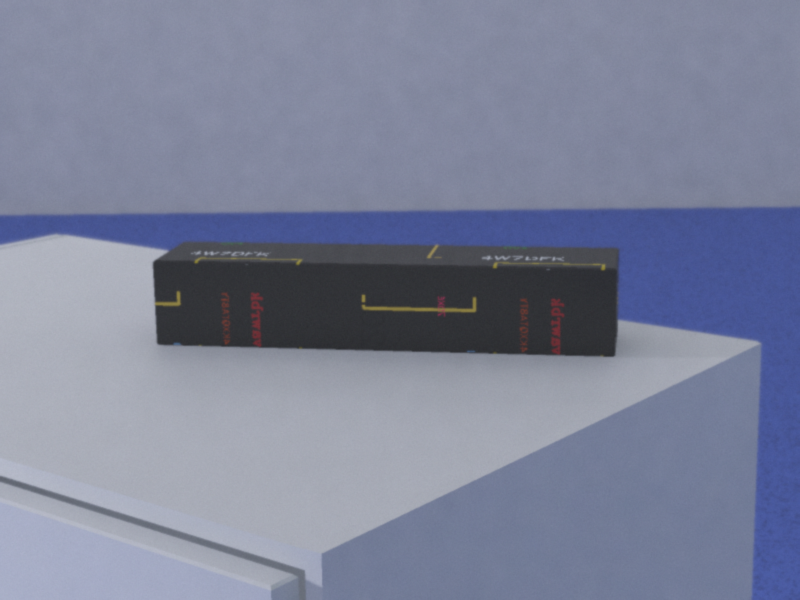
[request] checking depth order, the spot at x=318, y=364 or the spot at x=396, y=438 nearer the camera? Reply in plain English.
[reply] Looks like the spot at x=396, y=438.
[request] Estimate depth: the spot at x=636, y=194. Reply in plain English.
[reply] 4.383 m, roughly.
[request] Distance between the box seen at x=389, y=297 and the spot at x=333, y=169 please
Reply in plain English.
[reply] I'd say 3.755 m.
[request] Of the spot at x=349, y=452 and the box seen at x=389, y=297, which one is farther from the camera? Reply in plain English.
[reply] It would be the box seen at x=389, y=297.
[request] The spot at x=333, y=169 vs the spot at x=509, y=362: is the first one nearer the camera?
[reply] no
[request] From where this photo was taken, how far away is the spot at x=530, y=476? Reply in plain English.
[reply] I'd estimate 0.534 m.
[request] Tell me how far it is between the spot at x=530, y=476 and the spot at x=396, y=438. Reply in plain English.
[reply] It's about 0.052 m.
